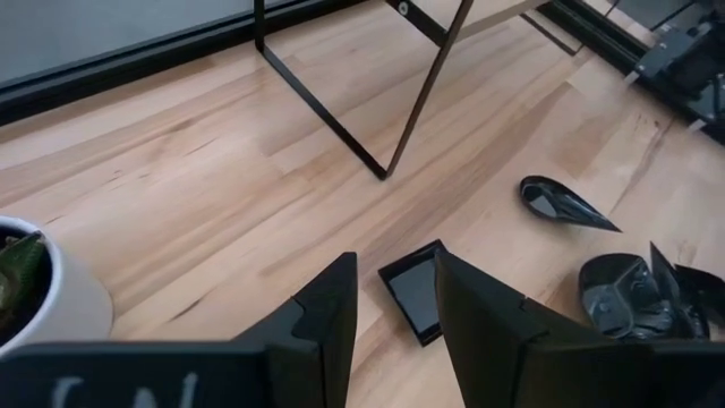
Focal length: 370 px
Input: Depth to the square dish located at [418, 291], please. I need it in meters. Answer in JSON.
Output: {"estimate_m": 0.279}
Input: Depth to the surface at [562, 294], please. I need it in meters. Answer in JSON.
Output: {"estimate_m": 0.318}
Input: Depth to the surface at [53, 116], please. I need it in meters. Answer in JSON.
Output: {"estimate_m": 0.287}
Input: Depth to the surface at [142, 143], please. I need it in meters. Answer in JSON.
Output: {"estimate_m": 0.294}
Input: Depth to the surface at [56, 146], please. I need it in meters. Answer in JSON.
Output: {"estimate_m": 0.275}
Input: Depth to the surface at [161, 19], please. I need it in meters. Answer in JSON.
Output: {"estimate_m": 0.349}
